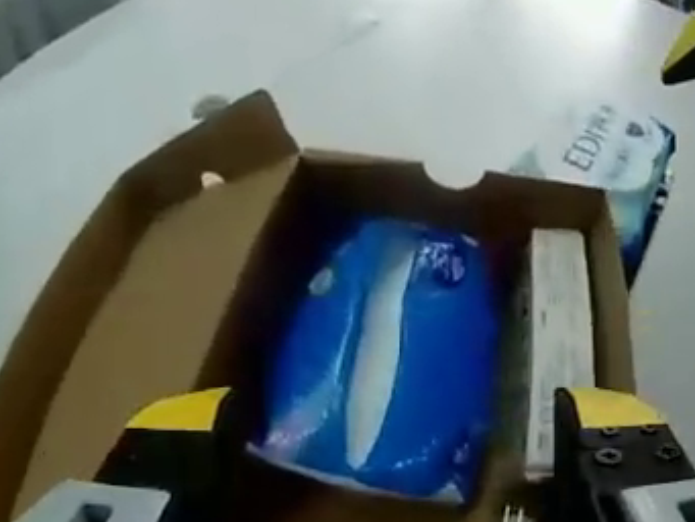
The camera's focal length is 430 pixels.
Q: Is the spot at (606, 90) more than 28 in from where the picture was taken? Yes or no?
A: no
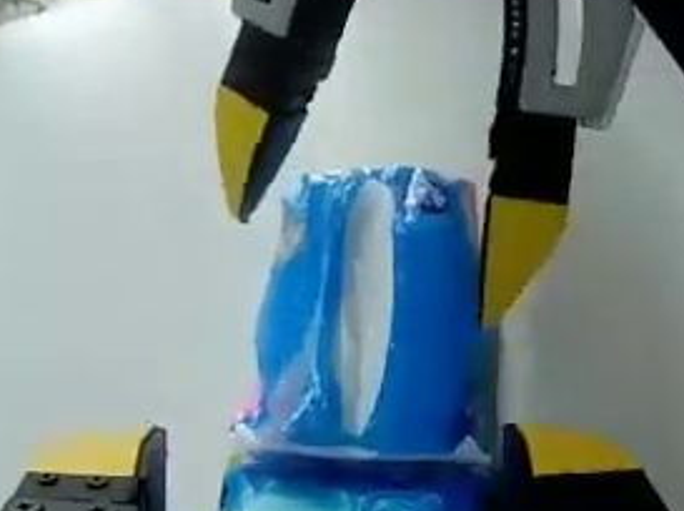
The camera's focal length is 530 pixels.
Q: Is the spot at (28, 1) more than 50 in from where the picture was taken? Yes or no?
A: yes
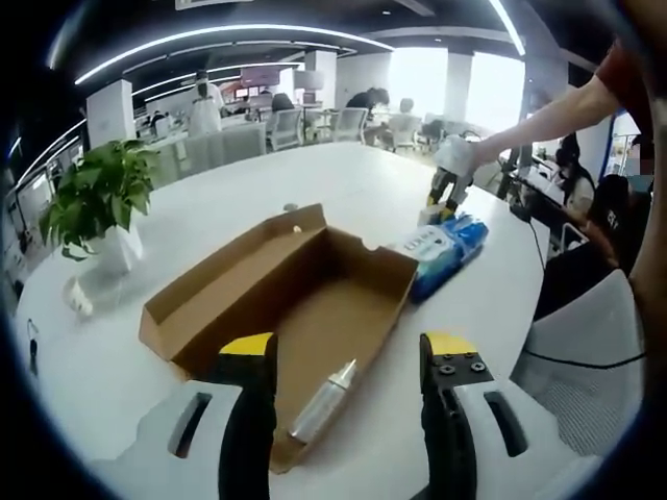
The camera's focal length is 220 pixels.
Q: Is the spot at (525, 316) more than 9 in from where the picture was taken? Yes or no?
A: yes
